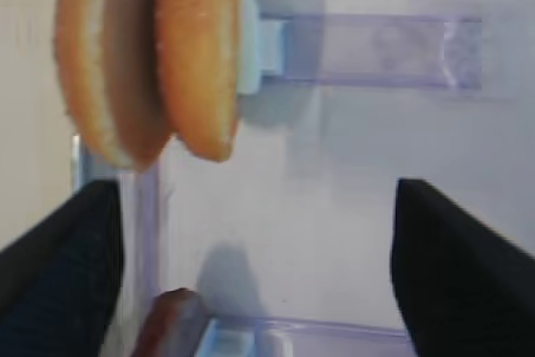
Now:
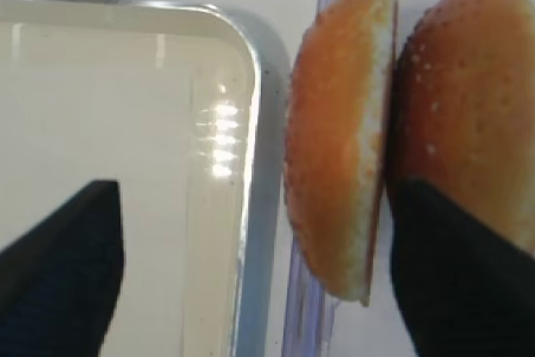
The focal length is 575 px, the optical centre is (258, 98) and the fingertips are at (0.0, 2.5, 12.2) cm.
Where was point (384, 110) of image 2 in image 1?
[109, 16]
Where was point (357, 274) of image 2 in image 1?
[112, 141]
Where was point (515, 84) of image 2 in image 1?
out of view
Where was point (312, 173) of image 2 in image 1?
[64, 67]
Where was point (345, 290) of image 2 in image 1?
[112, 157]
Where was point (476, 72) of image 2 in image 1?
out of view
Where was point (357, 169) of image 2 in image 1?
[85, 59]
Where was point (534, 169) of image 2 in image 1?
[219, 52]
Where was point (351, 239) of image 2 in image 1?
[96, 113]
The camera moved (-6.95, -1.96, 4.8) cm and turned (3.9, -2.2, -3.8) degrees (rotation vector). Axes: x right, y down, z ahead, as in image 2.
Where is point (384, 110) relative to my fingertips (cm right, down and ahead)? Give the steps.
Same point in image 1: (109, 16)
Lens distortion: small
With the camera's turn undone = (109, 16) rotated by (-3.9, 2.2, 3.8) degrees = (138, 47)
Disparity in x = 138 - 384 = -246 px
Pixels from centre = 138 - 258 = -120 px
Depth = (focal length * move right - pixels from centre * move ahead) / disparity = (575 * (-6.95) - (-120) * 4.8) / (-246) = (-3996.25 - (-576)) / (-246) = -3420.25 / (-246) = 13.9 cm
Right of the camera = (x - centre x) * depth / focal length = (384 - 258) * 13.9 / 575 = 3.0 cm
Down from the camera = (y - centre y) * depth / focal length = (110 - 98) * 13.9 / 575 = 0.3 cm
Offset = (right, down, depth) - fingertips = (3.0, 0.3, 13.9) - (0.0, 2.5, 12.2) = (3.0, -2.2, 1.7) cm
Between the fingers? no
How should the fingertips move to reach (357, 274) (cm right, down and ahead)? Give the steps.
Same point in image 1: (112, 141)
Lens distortion: small
With the camera's turn undone = (112, 141) rotated by (-3.9, 2.2, 3.8) degrees = (131, 171)
Disparity in x = 131 - 357 = -226 px
Pixels from centre = 131 - 258 = -127 px
Depth = (focal length * move right - pixels from centre * move ahead) / disparity = (575 * (-6.95) - (-127) * 4.8) / (-226) = (-3996.25 - (-609.6)) / (-226) = -3386.65 / (-226) = 15.0 cm
Right of the camera = (x - centre x) * depth / focal length = (357 - 258) * 15.0 / 575 = 2.6 cm
Down from the camera = (y - centre y) * depth / focal length = (274 - 98) * 15.0 / 575 = 4.6 cm
Offset = (right, down, depth) - fingertips = (2.6, 4.6, 15.0) - (0.0, 2.5, 12.2) = (2.6, 2.1, 2.8) cm
Between the fingers? no
